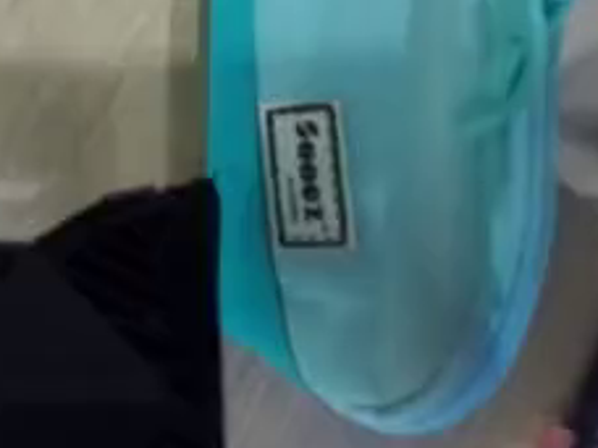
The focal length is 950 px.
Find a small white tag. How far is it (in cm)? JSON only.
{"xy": [313, 221], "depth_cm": 21.8}
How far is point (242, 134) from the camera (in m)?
0.232
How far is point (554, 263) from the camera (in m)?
0.274
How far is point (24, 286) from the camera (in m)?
0.139
